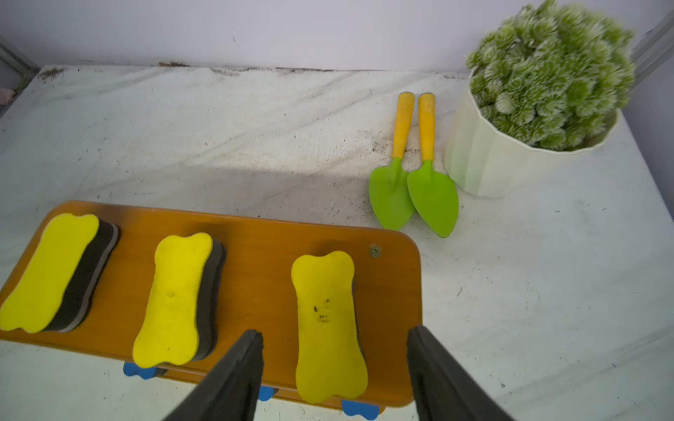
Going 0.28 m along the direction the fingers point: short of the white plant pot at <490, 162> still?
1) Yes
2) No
2
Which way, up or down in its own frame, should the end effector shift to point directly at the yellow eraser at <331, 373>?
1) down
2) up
1
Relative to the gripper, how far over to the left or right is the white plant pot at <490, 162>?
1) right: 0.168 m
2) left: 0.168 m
1
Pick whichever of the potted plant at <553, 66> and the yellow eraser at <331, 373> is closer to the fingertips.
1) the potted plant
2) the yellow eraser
2
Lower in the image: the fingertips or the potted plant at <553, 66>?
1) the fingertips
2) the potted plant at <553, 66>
1
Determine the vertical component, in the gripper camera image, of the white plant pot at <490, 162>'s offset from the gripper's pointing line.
Up: 0.013 m.
